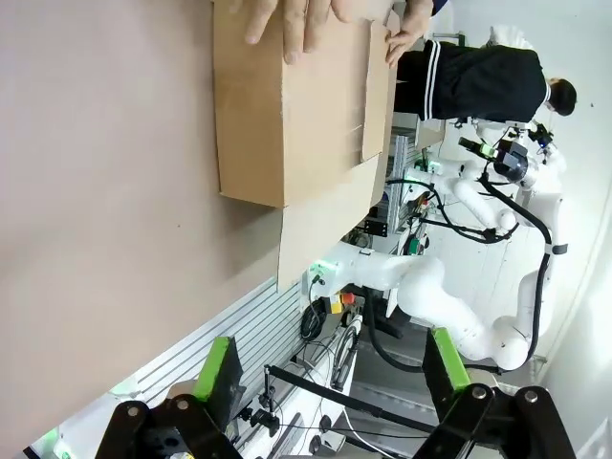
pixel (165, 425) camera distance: 0.085 metres
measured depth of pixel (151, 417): 0.088 metres
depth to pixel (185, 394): 0.096 metres
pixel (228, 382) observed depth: 0.118 metres
